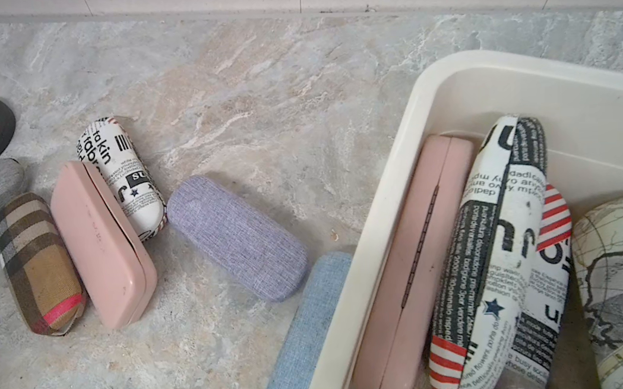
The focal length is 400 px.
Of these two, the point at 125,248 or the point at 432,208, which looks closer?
the point at 432,208

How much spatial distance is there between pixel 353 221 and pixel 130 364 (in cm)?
25.1

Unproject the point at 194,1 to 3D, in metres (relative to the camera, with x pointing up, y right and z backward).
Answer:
(0.256, -0.172, -0.567)

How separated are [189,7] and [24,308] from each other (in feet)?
1.419

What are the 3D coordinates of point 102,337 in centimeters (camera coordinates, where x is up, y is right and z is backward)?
(-13.1, -20.6, -36.0)

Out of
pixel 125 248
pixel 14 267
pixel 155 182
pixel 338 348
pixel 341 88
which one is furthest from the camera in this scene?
pixel 341 88

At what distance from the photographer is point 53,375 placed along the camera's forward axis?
1.126ft

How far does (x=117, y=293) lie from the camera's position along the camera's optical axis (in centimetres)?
32.8

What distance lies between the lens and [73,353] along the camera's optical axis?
353mm

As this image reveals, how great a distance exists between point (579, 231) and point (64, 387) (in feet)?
1.414

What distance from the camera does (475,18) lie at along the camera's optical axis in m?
0.545

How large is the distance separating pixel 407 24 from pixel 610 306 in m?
0.397

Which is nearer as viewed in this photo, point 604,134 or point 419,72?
point 604,134

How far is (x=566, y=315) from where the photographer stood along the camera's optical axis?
0.283 m

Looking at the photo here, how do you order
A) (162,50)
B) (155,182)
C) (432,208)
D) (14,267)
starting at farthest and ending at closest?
(162,50) → (155,182) → (14,267) → (432,208)

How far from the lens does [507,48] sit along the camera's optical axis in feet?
1.701

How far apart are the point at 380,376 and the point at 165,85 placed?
44.2 centimetres

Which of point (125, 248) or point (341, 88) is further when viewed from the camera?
point (341, 88)

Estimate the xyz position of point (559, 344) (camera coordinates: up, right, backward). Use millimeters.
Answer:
(-90, 155, -276)

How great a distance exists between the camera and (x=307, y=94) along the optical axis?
0.498m

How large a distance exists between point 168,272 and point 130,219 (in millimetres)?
64

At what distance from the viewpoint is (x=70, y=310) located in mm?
343

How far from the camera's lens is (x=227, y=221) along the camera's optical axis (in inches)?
14.97
